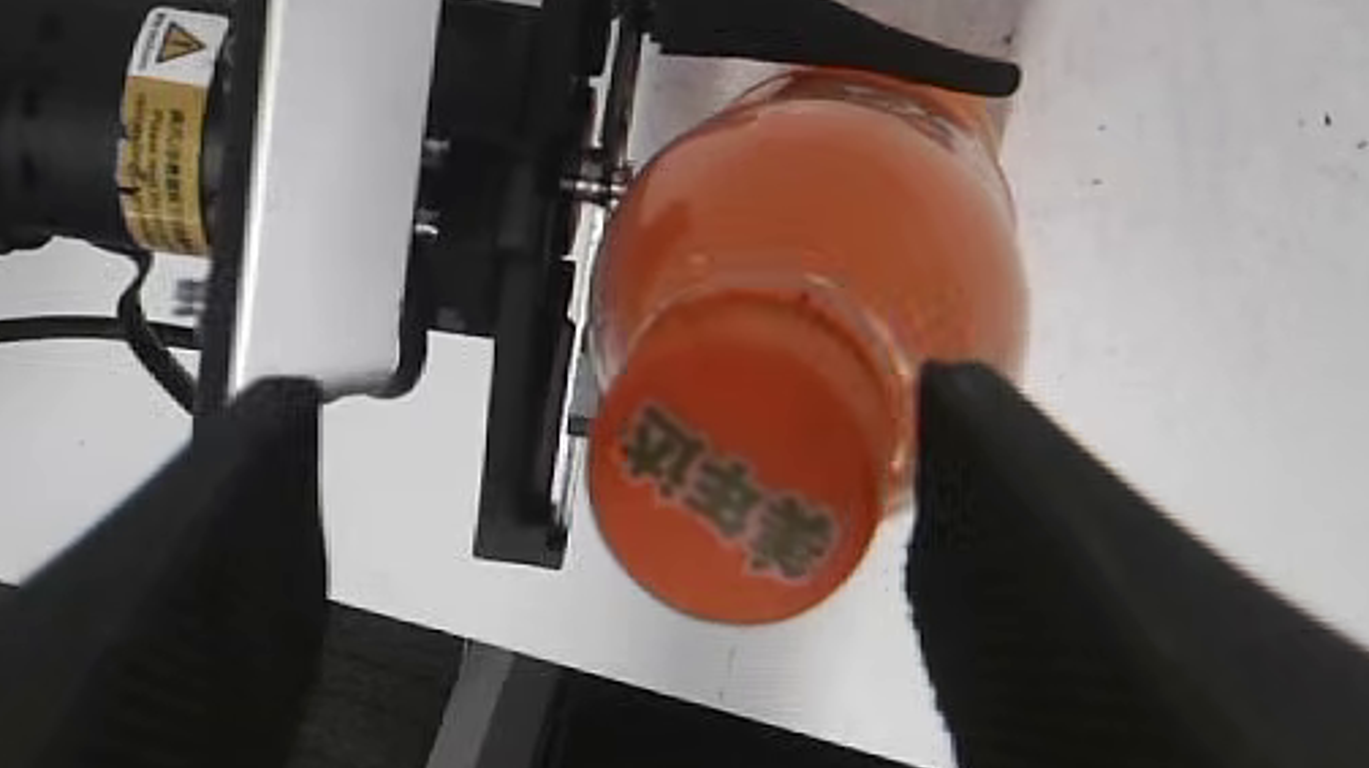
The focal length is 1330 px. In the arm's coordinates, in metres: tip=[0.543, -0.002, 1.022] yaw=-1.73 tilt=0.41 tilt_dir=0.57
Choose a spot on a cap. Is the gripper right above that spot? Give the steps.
Cap: at (742, 481)
Spot straight below the gripper: (636, 454)
Gap right in the picture ≈ 0.011 m
Gap up in the picture ≈ -0.002 m
Picture right, in the arm's axes = (cos(yaw), sin(yaw)) = (cos(-1.73), sin(-1.73)) = (-0.159, -0.987)
Picture up, in the arm's axes = (-sin(yaw), cos(yaw)) = (0.987, -0.159)
Move = gap right × picture right + gap up × picture up = 0.011 × (-0.159, -0.987) + (-0.002) × (0.987, -0.159) = (-0.004, -0.011) m
Goal = tip + move = (0.543, -0.002) + (-0.004, -0.011) = (0.539, -0.013) m
Length of the move = √((-0.004)² + (-0.011)²) = 0.012 m
Lined up (within 0.02 m)? 0.012 < 0.02, so yes
